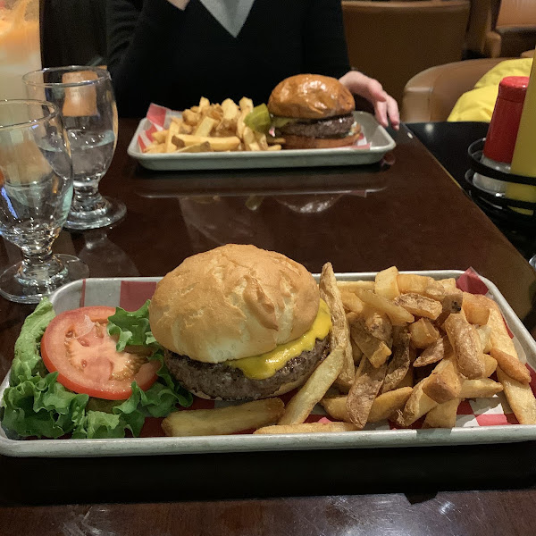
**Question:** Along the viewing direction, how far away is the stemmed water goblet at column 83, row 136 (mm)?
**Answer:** 793 mm

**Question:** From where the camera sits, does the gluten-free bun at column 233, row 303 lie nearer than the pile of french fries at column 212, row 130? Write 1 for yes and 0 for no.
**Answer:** 1

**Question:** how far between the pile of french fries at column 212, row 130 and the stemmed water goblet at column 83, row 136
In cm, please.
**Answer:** 21.2 cm

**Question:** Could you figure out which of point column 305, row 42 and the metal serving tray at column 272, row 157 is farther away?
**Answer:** Point column 305, row 42

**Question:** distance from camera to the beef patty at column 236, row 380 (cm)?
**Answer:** 55.5 cm

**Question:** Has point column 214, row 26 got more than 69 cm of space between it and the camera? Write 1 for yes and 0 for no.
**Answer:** 1

